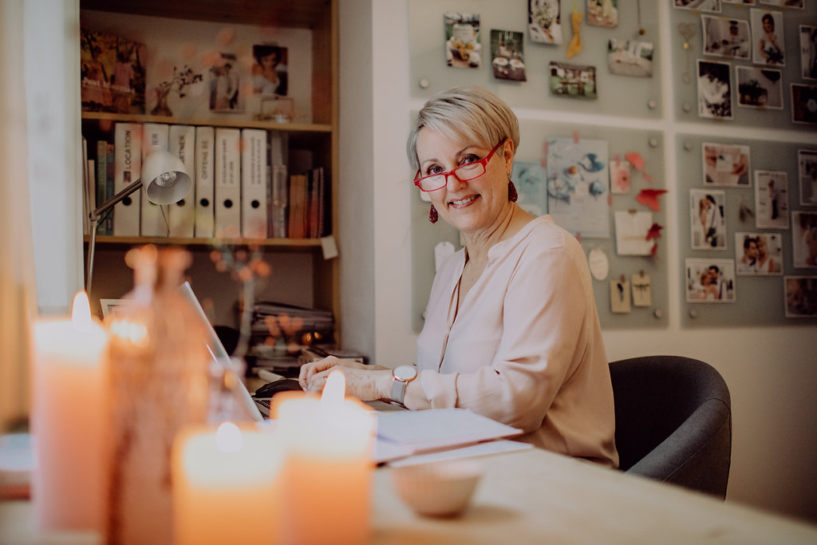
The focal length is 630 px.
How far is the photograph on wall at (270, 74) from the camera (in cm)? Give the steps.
Edge pixels: (269, 44), (269, 97)
Actual size ~ 21.4 cm
Apparent size = 97 - 44 = 53 px
Depth = focal length * actual size / apparent size = 630 * 21.4 / 53 = 254.4 cm
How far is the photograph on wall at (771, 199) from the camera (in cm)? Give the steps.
Edge pixels: (770, 171), (772, 229)
Actual size ~ 21.9 cm
Apparent size = sqrt((772 - 770)**2 + (229 - 171)**2) = 58 px
Depth = focal length * actual size / apparent size = 630 * 21.9 / 58 = 237.9 cm
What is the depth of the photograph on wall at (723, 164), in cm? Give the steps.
Edge pixels: (702, 164), (750, 164)
Actual size ~ 17.8 cm
Apparent size = 750 - 702 = 48 px
Depth = focal length * actual size / apparent size = 630 * 17.8 / 48 = 233.6 cm
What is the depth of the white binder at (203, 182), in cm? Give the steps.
Edge pixels: (204, 126), (204, 238)
Actual size ~ 38.6 cm
Apparent size = 238 - 126 = 112 px
Depth = focal length * actual size / apparent size = 630 * 38.6 / 112 = 217.1 cm
